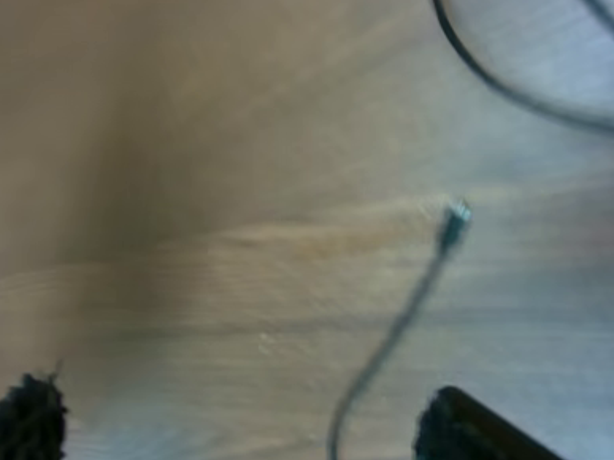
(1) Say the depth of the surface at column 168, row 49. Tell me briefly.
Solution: 40 cm or so.
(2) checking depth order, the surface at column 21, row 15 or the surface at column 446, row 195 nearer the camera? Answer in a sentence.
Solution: That would be the surface at column 446, row 195.
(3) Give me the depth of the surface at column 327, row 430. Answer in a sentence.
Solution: It's roughly 37 cm from the lens.
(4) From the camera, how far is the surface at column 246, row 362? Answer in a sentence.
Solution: The surface at column 246, row 362 sits about 40 cm away.
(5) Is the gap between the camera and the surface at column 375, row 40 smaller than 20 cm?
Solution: nope
